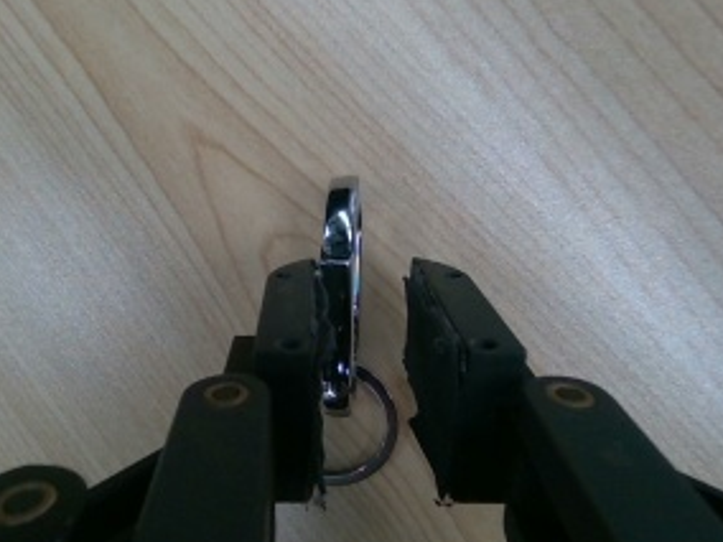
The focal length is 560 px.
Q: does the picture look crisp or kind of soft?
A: kind of soft and grainy
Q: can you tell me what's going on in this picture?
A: a black two-fingered gripper is open around a shiny metal clip-like object with a ring at one end, on a light wood-grain surface.
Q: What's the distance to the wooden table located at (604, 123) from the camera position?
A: 12.3 cm
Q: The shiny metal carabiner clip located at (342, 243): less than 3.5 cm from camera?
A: no
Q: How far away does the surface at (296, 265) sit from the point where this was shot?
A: 9.5 cm
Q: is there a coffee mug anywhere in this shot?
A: no, there's no mug
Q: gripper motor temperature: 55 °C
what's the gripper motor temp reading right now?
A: 55 °C
